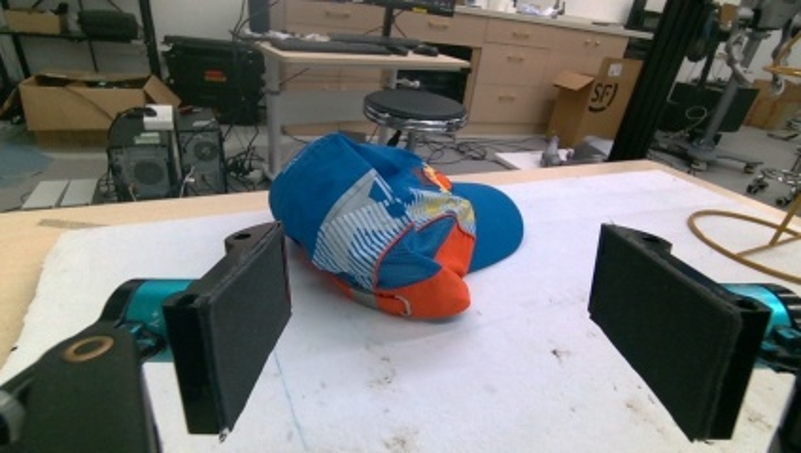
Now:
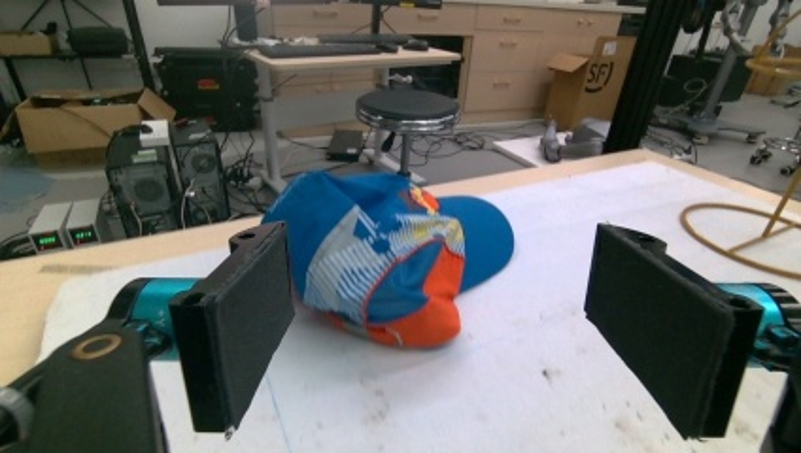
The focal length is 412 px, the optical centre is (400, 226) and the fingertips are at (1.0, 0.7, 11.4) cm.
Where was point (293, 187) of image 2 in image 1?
[308, 149]
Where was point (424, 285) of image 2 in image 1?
[435, 256]
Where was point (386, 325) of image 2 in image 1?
[395, 292]
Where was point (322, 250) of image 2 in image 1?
[336, 208]
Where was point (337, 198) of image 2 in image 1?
[354, 160]
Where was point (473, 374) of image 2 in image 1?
[482, 348]
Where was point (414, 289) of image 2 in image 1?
[427, 256]
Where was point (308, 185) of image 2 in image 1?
[325, 146]
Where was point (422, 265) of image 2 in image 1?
[434, 236]
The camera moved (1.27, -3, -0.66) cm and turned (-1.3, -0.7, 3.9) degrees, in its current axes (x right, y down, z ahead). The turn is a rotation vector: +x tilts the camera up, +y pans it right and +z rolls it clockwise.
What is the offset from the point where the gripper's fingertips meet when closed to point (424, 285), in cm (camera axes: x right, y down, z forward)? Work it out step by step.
Match in image 1: (435, 256)
Lens distortion: small
Corrected for the turn = (435, 256) rotated by (1.3, 0.7, -3.9) degrees = (442, 244)
Shift in y = 244 − 285 = -41 px
Pixels from centre = 244 − 226 = 18 px
Depth = (focal length × move down − pixels from centre × move ahead) / shift = (412 × (-3) − 18 × (-0.66)) / (-41) = (-1236 − (-11.88)) / (-41) = -1224.12 / (-41) = 29.9 cm
Right of the camera = (x − centre x) × depth / focal length = (424 − 400) × 29.9 / 412 = 1.7 cm
Down from the camera = (y − centre y) × depth / focal length = (285 − 226) × 29.9 / 412 = 4.3 cm
Offset = (right, down, depth) − fingertips = (1.7, 4.3, 29.9) − (1.0, 0.7, 11.4) = (0.7, 3.6, 18.5) cm
If I closed now, would that point be between the fingertips? no
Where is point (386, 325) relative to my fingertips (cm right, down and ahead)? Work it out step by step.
Match in image 1: (395, 292)
Lens distortion: small
Corrected for the turn = (395, 292) rotated by (1.3, 0.7, -3.9) degrees = (404, 282)
Shift in y = 282 − 325 = -43 px
Pixels from centre = 282 − 226 = 56 px
Depth = (focal length × move down − pixels from centre × move ahead) / shift = (412 × (-3) − 56 × (-0.66)) / (-43) = (-1236 − (-36.96)) / (-43) = -1199.04 / (-43) = 27.9 cm
Right of the camera = (x − centre x) × depth / focal length = (386 − 400) × 27.9 / 412 = -0.9 cm
Down from the camera = (y − centre y) × depth / focal length = (325 − 226) × 27.9 / 412 = 6.7 cm
Offset = (right, down, depth) − fingertips = (-0.9, 6.7, 27.9) − (1.0, 0.7, 11.4) = (-1.9, 6.0, 16.5) cm
If I closed now, would that point be between the fingertips? no
